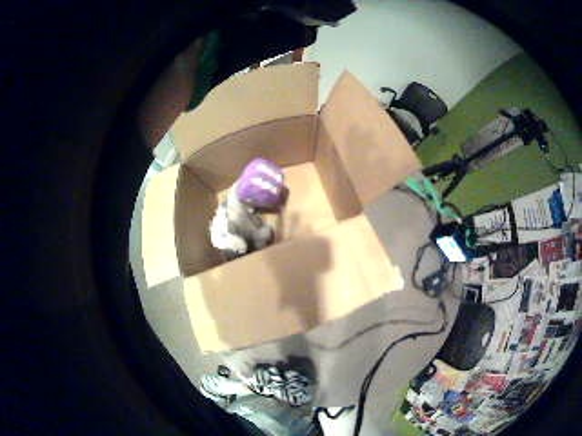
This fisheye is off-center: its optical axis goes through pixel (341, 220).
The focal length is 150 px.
Is the point at <353, 227> or the point at <270, 213> the nearer one?
Looking at the point at <353, 227> and the point at <270, 213>, the camera sits closer to the point at <353, 227>.
If I'm looking through this camera, how far away is the point at <280, 217>?
The point at <280, 217> lies at roughly 306 mm from the camera.
How far off is the point at <391, 322> from whoever took this picture?
The point at <391, 322> appears at a camera distance of 315 mm.
how far the point at <284, 269> from the point at <299, 197>
From the point at <284, 269> to the point at <299, 197> it is 207 mm.
Find the distance between the point at <284, 269> and the camera.
The point at <284, 269> is at a depth of 148 mm.
